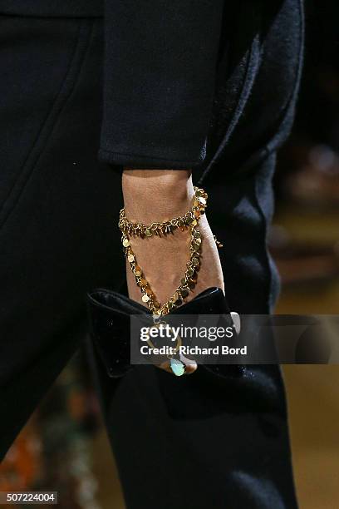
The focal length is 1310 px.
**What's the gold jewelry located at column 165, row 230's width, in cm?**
6.4 cm.

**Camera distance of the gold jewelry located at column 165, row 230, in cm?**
103.6 cm.

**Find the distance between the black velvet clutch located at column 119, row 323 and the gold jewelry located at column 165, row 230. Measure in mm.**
89 mm.

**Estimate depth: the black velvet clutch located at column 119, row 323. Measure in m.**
1.067 m.

